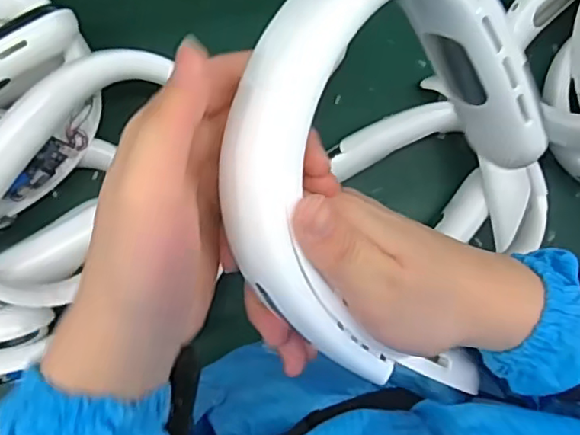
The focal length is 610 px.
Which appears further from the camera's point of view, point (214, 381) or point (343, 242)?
point (214, 381)

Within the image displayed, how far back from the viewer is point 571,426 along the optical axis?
25.8 cm

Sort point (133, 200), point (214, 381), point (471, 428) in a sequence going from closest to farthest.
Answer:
point (133, 200) → point (471, 428) → point (214, 381)

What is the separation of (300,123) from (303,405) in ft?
0.68

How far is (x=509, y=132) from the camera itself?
0.35 metres

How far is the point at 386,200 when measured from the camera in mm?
593

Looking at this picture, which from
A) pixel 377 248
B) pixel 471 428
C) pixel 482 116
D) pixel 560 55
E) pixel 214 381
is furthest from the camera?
pixel 560 55

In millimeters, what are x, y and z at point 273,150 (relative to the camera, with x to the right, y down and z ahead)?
(-6, -25, 224)

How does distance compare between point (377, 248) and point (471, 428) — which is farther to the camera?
point (471, 428)

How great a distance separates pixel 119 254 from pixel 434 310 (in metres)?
0.12

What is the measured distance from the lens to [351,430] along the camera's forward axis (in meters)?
0.31

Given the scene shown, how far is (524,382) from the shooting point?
0.897 ft

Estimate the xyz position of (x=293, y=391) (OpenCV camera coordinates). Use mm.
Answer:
(3, 106, 380)

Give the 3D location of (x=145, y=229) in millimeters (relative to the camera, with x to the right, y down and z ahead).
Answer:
(-49, 4, 212)

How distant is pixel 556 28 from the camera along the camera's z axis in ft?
1.92

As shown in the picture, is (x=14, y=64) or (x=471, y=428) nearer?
(x=471, y=428)

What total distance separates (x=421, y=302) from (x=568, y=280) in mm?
82

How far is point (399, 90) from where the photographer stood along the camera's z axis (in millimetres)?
586

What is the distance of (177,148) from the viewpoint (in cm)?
21.4

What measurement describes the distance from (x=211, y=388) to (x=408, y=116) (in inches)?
11.03

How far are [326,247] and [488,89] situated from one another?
16.0 cm

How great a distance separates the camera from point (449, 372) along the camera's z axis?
0.973ft

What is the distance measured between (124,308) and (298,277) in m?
0.06
